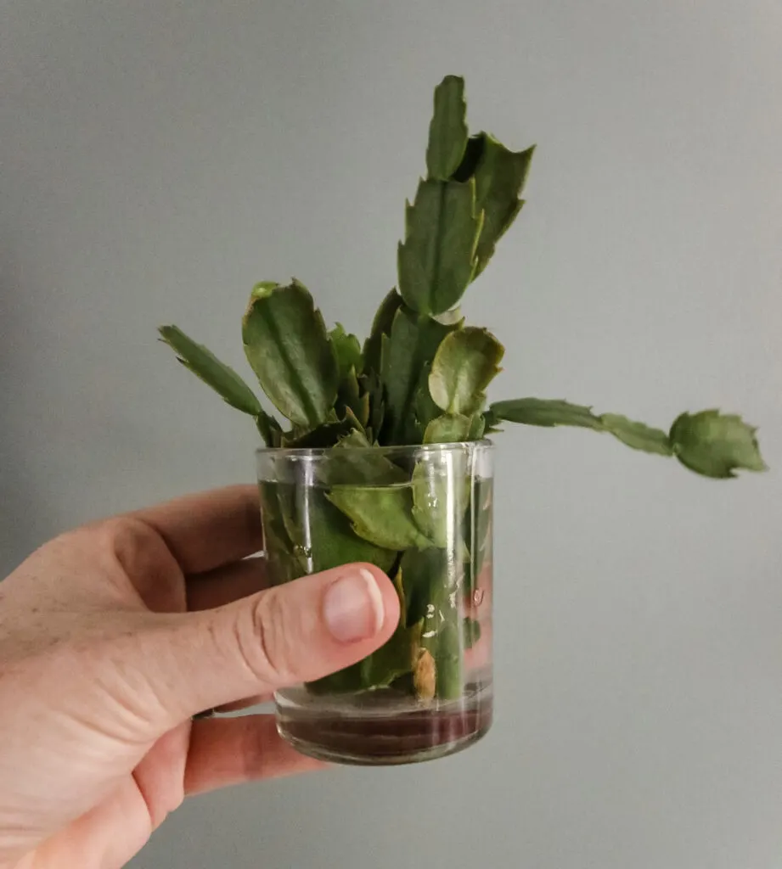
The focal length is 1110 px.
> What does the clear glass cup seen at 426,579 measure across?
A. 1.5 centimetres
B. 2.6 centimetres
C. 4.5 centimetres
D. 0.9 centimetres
C. 4.5 centimetres
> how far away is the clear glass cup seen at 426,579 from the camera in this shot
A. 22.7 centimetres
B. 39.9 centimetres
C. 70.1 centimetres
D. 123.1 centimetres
A. 22.7 centimetres
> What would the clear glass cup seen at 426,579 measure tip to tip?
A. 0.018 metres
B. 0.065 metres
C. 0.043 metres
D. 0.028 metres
B. 0.065 metres
